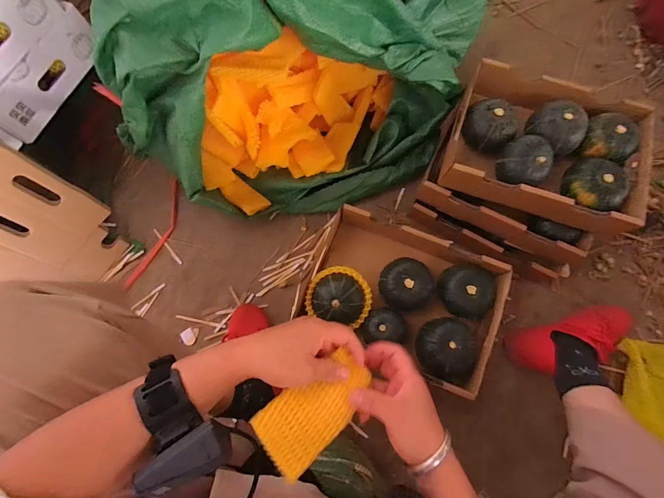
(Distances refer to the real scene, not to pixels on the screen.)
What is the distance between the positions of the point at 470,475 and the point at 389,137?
70.1cm

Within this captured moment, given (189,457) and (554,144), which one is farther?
(554,144)

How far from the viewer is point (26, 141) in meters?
0.62

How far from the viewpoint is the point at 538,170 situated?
50.7 centimetres

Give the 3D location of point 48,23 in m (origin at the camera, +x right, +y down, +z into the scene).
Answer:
(-0.512, -0.407, 0.571)

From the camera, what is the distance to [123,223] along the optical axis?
0.71 metres

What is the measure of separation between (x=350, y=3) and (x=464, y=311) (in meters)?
0.51

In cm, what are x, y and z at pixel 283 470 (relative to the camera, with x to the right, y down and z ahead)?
(-4.5, 20.4, 29.2)

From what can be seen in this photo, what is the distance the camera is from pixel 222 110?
551 mm

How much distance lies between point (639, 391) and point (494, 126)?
532mm

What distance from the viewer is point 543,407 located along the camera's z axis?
0.60 metres

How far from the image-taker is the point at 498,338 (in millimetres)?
670

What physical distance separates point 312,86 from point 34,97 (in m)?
0.53

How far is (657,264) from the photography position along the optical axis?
0.70 meters

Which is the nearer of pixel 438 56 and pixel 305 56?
pixel 438 56

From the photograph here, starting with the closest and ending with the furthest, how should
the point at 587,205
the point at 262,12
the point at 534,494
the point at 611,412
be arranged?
the point at 262,12 → the point at 611,412 → the point at 587,205 → the point at 534,494

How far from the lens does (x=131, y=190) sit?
2.381 feet

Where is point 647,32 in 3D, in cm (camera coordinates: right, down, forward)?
(84.2, -57.9, 84.6)

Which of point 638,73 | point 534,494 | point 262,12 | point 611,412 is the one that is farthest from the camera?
point 638,73

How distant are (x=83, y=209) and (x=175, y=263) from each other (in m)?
0.19

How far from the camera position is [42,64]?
59.0cm

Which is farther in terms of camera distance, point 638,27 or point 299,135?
point 638,27

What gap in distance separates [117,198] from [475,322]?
796mm
